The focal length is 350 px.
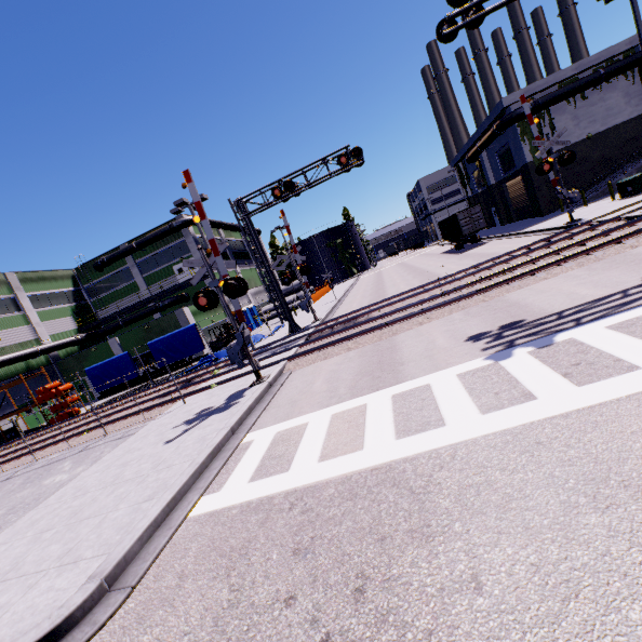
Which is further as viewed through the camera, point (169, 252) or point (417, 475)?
point (169, 252)

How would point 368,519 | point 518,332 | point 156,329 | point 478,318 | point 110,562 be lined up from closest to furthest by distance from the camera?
point 368,519 < point 110,562 < point 518,332 < point 478,318 < point 156,329

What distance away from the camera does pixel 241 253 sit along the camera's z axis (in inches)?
2053

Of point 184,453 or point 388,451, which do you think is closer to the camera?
point 388,451

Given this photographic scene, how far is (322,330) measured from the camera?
18525mm

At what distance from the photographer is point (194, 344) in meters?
23.9

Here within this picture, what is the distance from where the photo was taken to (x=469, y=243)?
38653 millimetres

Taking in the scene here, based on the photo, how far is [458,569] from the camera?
3.07 metres

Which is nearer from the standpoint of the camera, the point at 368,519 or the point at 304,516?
the point at 368,519

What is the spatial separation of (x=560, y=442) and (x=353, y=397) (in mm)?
4606

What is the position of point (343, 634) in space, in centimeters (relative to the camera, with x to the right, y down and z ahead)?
(19, 272, 292)

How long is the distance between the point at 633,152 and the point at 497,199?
40.9ft

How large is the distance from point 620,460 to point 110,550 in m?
6.94

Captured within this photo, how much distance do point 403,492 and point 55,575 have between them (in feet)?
18.0

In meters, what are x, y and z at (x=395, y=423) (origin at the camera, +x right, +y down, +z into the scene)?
(1.34, 1.84, 6.15)

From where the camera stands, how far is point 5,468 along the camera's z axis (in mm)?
16872

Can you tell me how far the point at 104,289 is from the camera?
42814 millimetres

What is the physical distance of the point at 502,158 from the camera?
36459mm

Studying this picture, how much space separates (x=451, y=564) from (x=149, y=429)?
11.8 metres

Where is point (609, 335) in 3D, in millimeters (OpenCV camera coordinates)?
(5140, 267, 6074)

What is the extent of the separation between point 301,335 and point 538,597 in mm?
17562

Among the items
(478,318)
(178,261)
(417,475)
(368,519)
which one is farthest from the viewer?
(178,261)

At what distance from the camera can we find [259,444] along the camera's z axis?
7.68 metres
